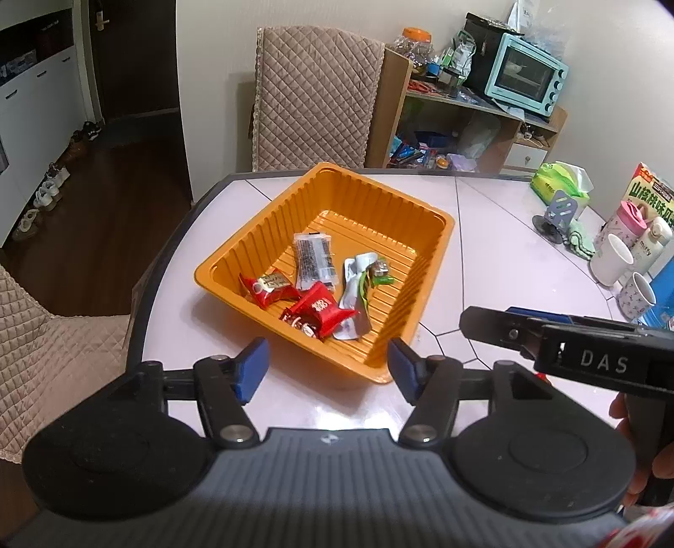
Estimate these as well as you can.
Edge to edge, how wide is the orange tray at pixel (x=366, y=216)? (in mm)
214mm

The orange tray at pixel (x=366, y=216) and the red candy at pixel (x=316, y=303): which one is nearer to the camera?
The red candy

